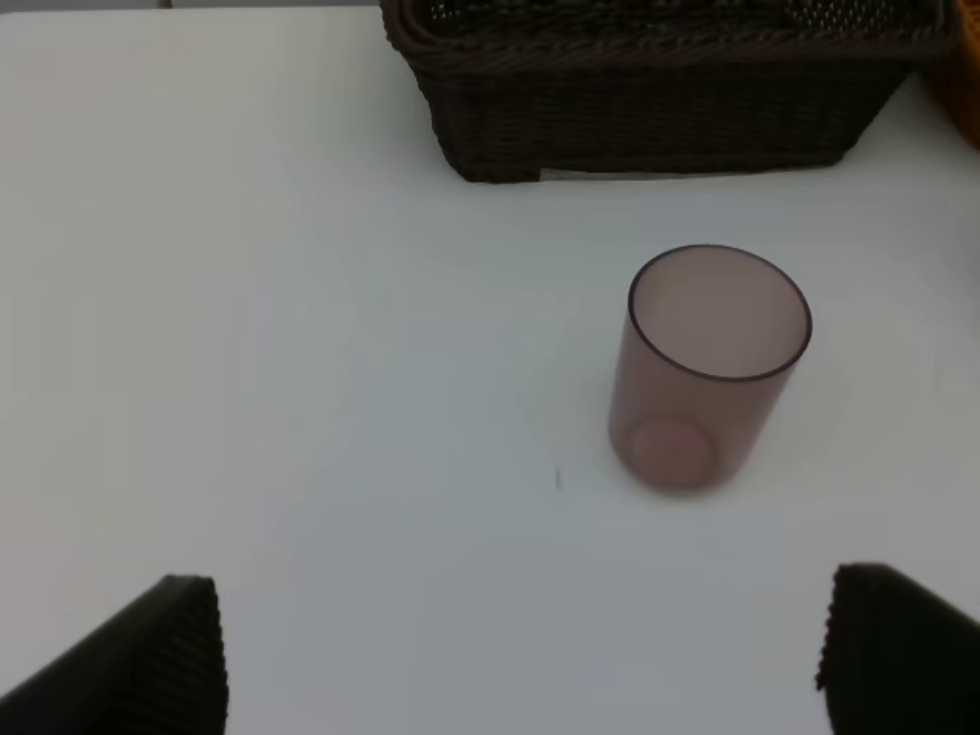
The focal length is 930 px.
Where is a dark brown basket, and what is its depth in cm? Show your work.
Location: (536, 84)
Edge pixels: (423, 91), (891, 91)
Size in the image = 891 - 423 = 468 px
True size ≈ 24.6 cm
Distance from the camera = focal length * true size / size in the image = 930 * 24.6 / 468 = 48.9 cm
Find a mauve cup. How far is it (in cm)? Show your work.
Location: (720, 322)
Edge pixels: (692, 488), (730, 248)
Size in the image = sqrt((730 - 692)^2 + (488 - 248)^2) = 243 px
True size ≈ 10.4 cm
Distance from the camera = focal length * true size / size in the image = 930 * 10.4 / 243 = 39.8 cm
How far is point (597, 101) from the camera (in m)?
0.48
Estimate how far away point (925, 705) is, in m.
0.10
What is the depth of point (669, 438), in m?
0.37
